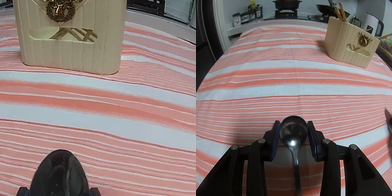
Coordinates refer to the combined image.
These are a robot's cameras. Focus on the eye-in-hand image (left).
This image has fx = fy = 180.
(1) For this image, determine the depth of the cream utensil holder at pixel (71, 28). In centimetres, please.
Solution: 22.7
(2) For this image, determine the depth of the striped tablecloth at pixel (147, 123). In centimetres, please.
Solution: 18.8
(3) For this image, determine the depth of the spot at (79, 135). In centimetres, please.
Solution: 16.2
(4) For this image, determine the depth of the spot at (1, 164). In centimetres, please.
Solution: 12.5
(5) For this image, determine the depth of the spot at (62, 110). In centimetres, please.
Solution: 18.9
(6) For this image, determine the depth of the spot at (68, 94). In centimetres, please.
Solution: 21.4
